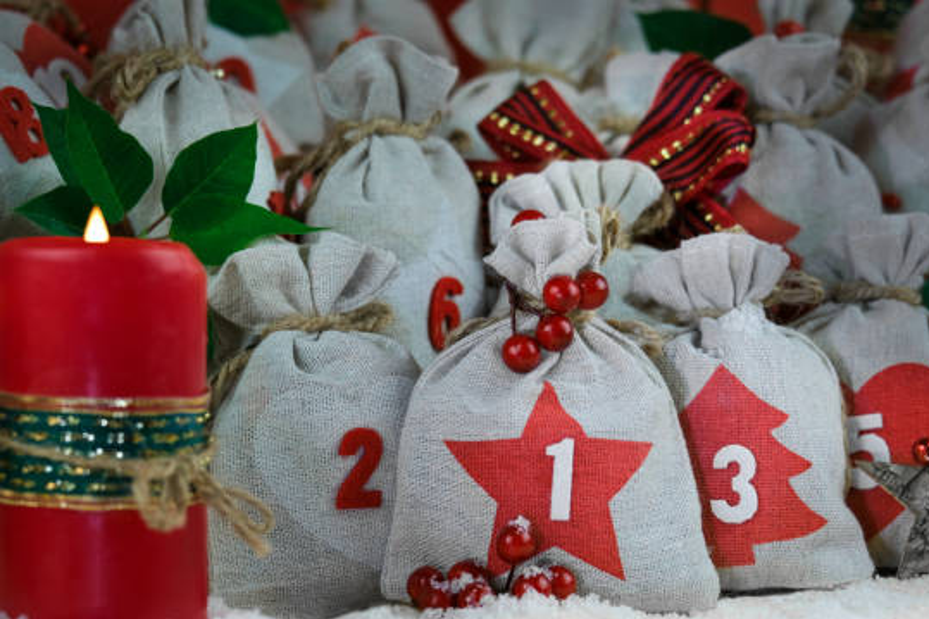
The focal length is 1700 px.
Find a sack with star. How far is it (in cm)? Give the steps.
Pixel: (552, 443)
Edges: (486, 261), (614, 602)
Size in the image = √((614 − 486)² + (602 − 261)²) = 364 px
Physical size ≈ 11.9 cm
Distance from the camera = focal length × physical size ÷ size in the image = 1700 × 11.9 ÷ 364 = 55.6 cm
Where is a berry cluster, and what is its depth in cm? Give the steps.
Pixel: (480, 580)
Edges: (407, 592), (569, 569)
Size in the image = √((569 − 407)² + (592 − 569)²) = 164 px
Physical size ≈ 5.2 cm
Distance from the camera = focal length × physical size ÷ size in the image = 1700 × 5.2 ÷ 164 = 53.9 cm
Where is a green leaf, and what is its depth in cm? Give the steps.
Pixel: (226, 226)
Edges: (169, 231), (317, 228)
Size in the image = √((317 − 169)² + (231 − 228)²) = 148 px
Physical size ≈ 4.6 cm
Distance from the camera = focal length × physical size ÷ size in the image = 1700 × 4.6 ÷ 148 = 52.8 cm
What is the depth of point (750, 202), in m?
0.694
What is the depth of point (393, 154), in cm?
64.7
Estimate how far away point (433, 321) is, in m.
0.638
